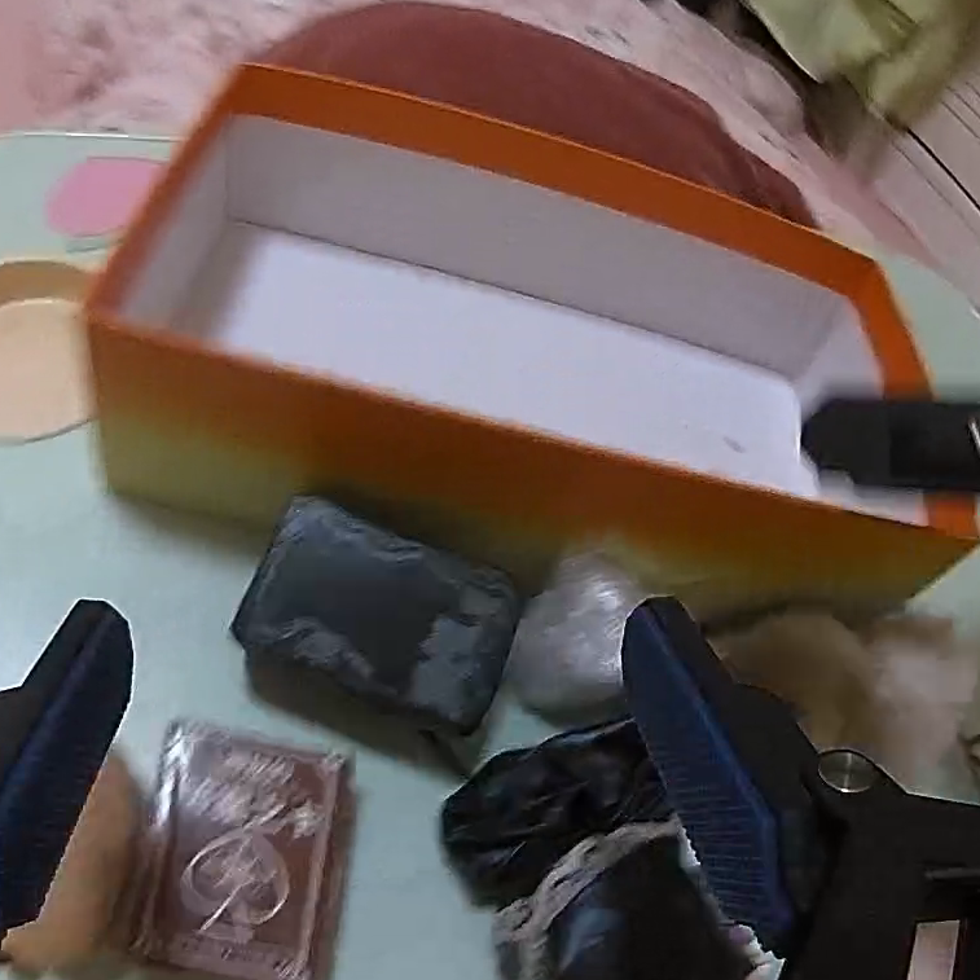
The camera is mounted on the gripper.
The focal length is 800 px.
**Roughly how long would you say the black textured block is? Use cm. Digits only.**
5.9

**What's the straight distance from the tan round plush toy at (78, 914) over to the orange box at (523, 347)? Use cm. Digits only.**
22.1

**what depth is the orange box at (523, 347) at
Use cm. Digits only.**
27.5

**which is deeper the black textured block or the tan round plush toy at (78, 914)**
black textured block

